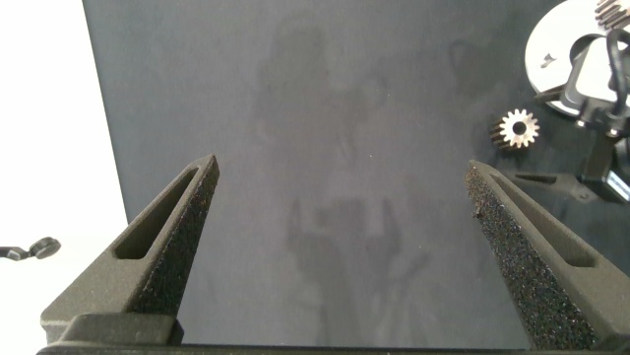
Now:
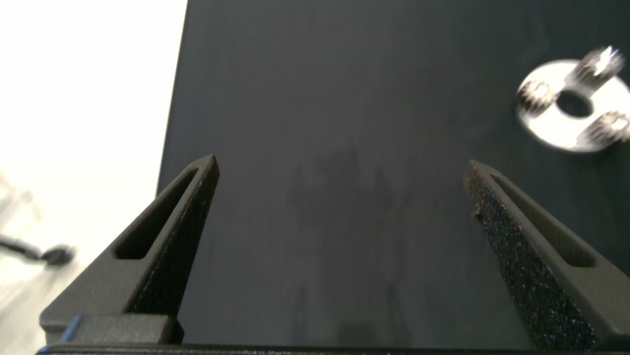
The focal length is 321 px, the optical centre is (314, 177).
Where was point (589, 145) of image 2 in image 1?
hidden
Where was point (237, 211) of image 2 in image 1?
[228, 245]
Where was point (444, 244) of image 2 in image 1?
[451, 245]
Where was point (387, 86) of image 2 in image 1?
[369, 63]
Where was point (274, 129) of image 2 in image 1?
[245, 142]
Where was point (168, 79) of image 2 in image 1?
[96, 93]
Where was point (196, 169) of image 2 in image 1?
on the gripper
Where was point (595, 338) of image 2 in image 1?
on the gripper
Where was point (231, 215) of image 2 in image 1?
[223, 251]
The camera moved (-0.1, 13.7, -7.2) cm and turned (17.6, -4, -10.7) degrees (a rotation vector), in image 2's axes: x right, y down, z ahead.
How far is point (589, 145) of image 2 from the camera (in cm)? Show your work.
In image 1: hidden, so can't triangulate
Depth by eye ≈ 40.3 cm
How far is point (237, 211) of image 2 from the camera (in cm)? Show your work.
In image 1: (228, 245)
Lens distortion: small
Corrected for the turn = (228, 245) rotated by (-17.6, 4, 10.7) degrees = (221, 338)
Parallax in y = 338 − 211 = 127 px
Pixels from centre = 338 − 177 = 161 px
Depth = (focal length × move down − pixels from centre × move ahead) / parallax = (321 × 13.7 − 161 × (-7.2)) / 127 = (4397.7 − (-1159.2)) / 127 = 5556.9 / 127 = 43.8 cm
